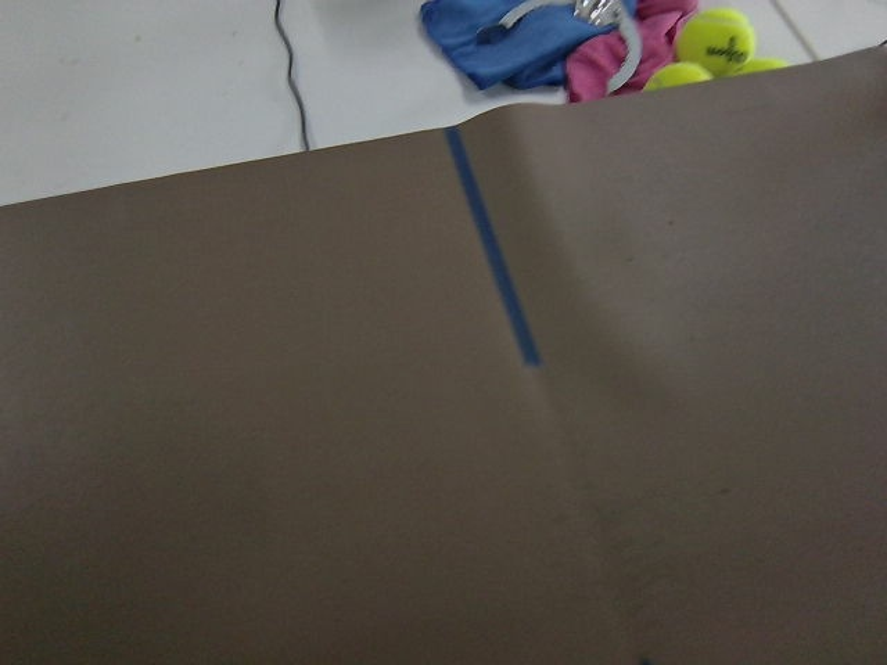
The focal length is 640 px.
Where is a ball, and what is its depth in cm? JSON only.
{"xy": [715, 40], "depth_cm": 56.7}
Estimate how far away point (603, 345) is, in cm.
38.7
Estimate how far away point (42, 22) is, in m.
0.66
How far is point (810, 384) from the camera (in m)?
0.38
